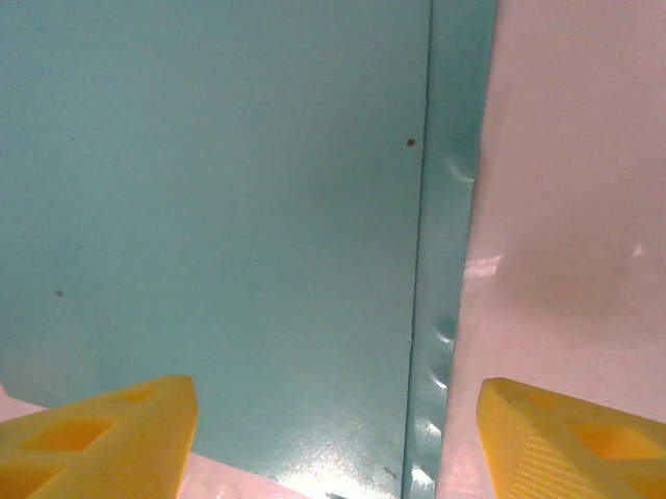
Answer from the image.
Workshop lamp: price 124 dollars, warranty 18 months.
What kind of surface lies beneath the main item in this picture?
It is a smooth, shiny, pale pinkish surface.
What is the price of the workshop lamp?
124 dollars
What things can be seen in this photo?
A teal folder-like item, two yellow gripper fingers, a pale surface
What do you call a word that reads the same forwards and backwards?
A palindrome
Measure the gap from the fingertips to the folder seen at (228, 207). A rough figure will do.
6 cm
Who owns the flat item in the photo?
The photo doesn't show who owns it, so I can't tell.
